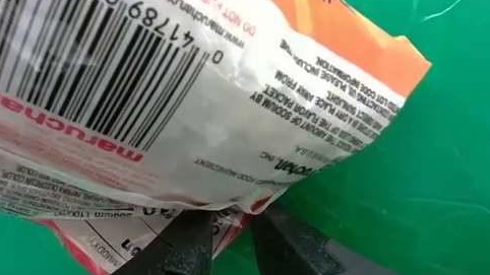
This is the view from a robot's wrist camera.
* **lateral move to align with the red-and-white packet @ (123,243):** 3.4 cm to the left
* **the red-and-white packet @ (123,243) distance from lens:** 9.5 cm
